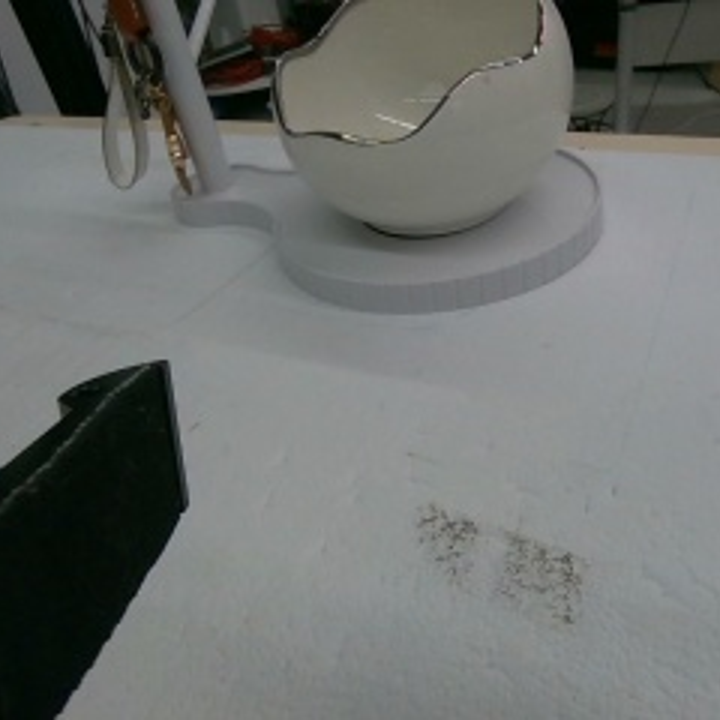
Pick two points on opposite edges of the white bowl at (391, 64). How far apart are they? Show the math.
True size ≈ 12.7 cm
Edge pixels: (277, 117), (568, 117)
Size in pixels = 568 − 277 = 291 px
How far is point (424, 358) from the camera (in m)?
0.256
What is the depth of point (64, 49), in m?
1.220
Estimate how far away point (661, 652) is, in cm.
15.5
